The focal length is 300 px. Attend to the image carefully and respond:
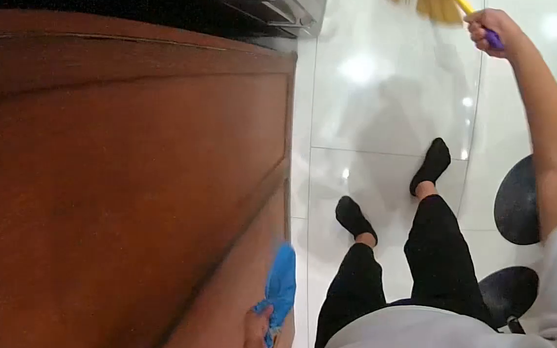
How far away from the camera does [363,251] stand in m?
1.011

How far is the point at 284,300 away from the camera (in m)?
0.661

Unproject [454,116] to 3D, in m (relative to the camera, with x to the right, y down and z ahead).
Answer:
(0.612, -0.201, 0.918)

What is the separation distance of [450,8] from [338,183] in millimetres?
774

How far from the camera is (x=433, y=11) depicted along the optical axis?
819 mm

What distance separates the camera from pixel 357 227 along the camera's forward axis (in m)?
1.150

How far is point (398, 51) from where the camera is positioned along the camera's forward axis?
91.1 centimetres

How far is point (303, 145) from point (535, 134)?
883 mm

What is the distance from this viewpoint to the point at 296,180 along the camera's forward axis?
46.02 inches

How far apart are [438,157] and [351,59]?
0.475 metres

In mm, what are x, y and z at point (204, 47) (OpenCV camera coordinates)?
(-132, -205, 466)

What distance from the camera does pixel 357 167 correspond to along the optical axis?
3.529 feet

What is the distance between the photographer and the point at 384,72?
0.954 m

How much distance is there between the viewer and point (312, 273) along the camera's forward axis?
4.261ft

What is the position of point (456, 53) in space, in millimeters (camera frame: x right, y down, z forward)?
(599, -420, 847)
